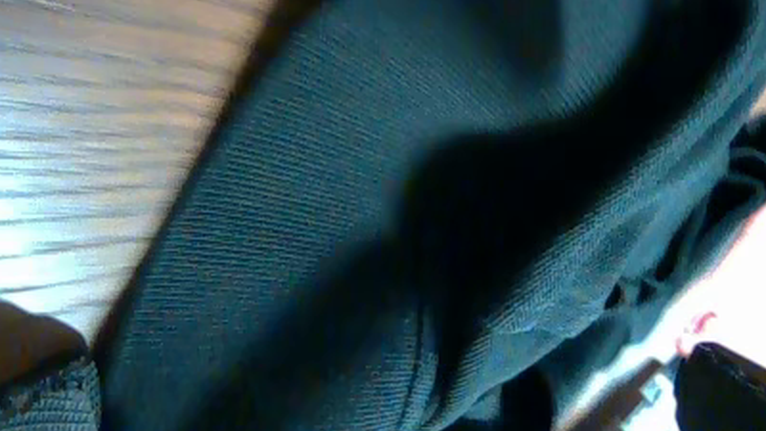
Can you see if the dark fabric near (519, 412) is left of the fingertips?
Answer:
Nope
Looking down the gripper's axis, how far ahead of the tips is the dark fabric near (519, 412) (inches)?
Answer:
2.7 in.
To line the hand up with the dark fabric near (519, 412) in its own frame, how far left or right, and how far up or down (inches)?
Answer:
Right: 1.7 in; down: 3.3 in.
